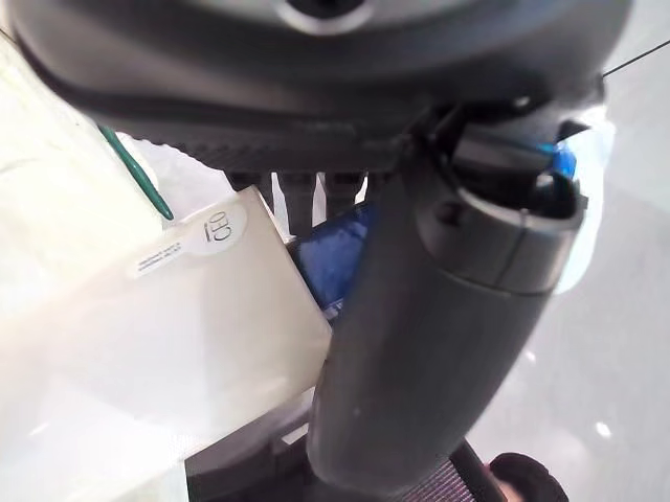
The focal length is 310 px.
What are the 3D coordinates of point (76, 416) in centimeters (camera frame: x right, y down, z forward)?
(-9.4, 5.7, 11.4)

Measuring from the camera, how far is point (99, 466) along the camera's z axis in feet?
0.354

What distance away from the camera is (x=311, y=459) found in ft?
0.319

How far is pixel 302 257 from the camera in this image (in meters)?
0.116

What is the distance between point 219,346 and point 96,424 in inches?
2.06

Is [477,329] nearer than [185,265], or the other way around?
[477,329]

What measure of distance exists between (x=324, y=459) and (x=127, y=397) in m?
0.075

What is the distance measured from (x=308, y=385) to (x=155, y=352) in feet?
0.191

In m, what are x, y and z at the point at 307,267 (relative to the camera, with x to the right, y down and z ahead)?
(-0.010, 0.002, 0.114)

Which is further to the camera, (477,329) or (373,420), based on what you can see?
(373,420)

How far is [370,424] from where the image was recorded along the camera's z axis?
0.251 ft

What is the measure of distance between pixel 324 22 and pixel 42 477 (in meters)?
0.166

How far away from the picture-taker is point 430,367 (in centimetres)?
6.0

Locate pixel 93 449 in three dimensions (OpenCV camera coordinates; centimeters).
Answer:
(-8.5, 6.6, 11.0)

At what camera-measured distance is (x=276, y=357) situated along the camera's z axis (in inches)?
4.23

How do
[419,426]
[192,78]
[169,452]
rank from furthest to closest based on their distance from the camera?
[169,452] > [419,426] > [192,78]

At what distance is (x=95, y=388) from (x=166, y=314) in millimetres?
37

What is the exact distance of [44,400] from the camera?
0.118m

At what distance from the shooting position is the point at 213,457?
152 mm

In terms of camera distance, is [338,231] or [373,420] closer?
[373,420]

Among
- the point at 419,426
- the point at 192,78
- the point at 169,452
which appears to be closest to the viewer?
the point at 192,78

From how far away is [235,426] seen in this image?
103 mm

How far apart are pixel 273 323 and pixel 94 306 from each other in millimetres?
73
